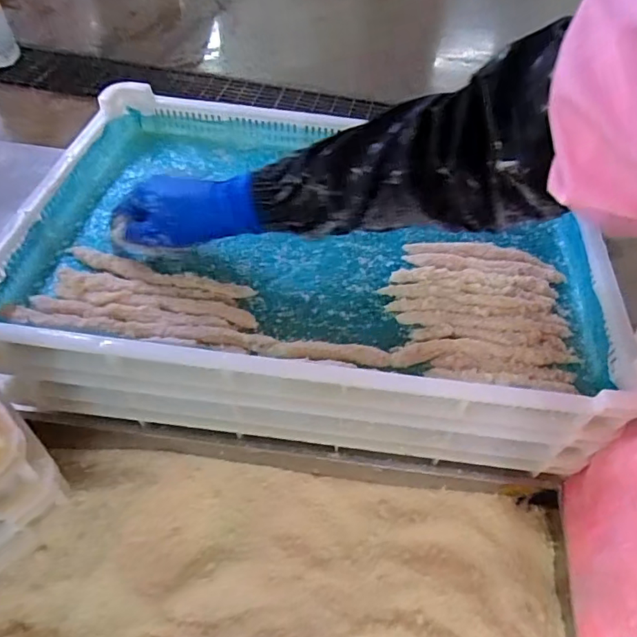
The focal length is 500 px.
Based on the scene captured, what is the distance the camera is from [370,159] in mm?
400

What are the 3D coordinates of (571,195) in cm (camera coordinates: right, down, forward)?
(15.3, -7.4, 29.5)

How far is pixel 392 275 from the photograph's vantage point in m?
0.513

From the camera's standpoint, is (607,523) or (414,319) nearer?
(607,523)

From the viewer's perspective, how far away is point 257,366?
40.5 centimetres

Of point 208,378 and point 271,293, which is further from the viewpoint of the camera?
point 271,293

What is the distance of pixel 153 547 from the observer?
507 mm

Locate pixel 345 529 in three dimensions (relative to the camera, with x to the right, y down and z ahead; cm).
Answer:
(2.9, 21.7, 52.5)

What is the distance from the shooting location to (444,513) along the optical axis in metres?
0.513

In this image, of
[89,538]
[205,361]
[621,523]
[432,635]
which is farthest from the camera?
[89,538]

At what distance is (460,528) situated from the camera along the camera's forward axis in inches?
19.79

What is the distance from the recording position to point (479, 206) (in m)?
0.401

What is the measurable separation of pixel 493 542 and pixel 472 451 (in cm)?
10.0

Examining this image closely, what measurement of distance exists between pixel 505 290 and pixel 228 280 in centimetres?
27.6

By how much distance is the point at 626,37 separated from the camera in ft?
0.785

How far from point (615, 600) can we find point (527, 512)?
0.195 meters

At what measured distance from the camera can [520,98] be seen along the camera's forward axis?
0.326 m

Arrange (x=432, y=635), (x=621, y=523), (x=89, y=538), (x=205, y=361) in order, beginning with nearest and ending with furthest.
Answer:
(x=621, y=523) → (x=205, y=361) → (x=432, y=635) → (x=89, y=538)

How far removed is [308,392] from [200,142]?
41.1 cm

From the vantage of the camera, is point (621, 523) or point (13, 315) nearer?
point (621, 523)

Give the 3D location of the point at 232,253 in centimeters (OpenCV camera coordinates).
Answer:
(-9.0, -6.9, 53.3)

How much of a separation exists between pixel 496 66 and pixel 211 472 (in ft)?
1.497

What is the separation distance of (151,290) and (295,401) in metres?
0.178
